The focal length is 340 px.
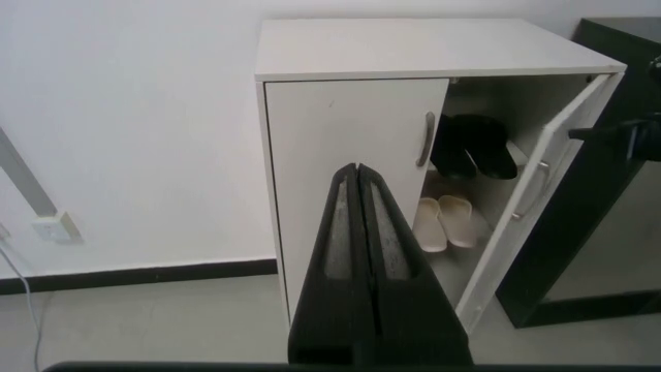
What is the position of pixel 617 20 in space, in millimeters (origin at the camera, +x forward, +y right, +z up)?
(595, 512, 299)

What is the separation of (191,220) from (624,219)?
86.6 centimetres

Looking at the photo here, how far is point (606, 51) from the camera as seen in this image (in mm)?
553

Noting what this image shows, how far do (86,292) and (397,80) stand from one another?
0.959 meters

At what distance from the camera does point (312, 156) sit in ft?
1.390

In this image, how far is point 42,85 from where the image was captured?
570mm

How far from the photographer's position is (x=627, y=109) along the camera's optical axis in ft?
1.710

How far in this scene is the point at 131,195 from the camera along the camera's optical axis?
730 millimetres

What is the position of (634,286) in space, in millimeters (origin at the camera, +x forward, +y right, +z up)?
(802, 735, -233)

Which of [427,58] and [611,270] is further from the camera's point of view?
[611,270]

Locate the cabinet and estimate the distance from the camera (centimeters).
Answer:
(414,47), 43.7 centimeters

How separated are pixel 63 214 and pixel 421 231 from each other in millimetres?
763

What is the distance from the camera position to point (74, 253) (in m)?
0.819

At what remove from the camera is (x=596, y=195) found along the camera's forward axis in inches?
22.65

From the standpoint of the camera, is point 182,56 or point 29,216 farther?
point 29,216

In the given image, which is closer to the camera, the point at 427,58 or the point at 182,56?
the point at 427,58

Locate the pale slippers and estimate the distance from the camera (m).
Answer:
(445, 219), 0.693 m

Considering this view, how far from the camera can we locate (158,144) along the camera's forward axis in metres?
0.660

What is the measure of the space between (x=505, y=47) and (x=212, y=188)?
59.9 cm
